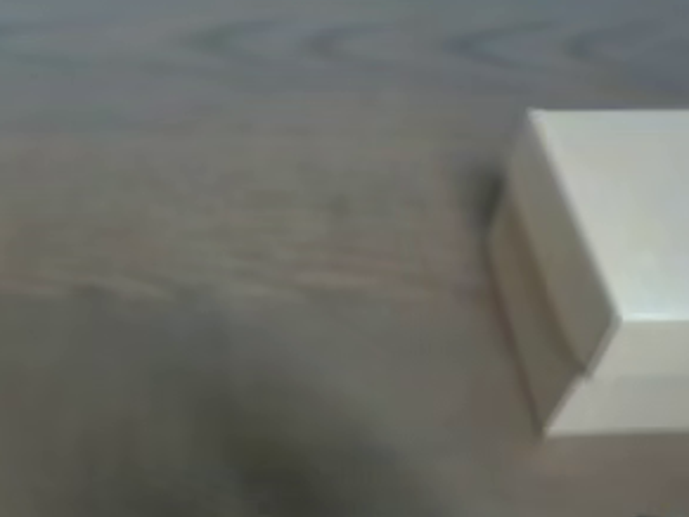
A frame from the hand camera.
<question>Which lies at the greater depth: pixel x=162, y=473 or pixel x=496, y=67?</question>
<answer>Pixel x=496, y=67.</answer>
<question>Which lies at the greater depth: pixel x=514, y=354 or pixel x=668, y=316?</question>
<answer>Pixel x=514, y=354.</answer>
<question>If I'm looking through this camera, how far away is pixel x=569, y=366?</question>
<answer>Pixel x=569, y=366 sits about 14.3 inches away.</answer>
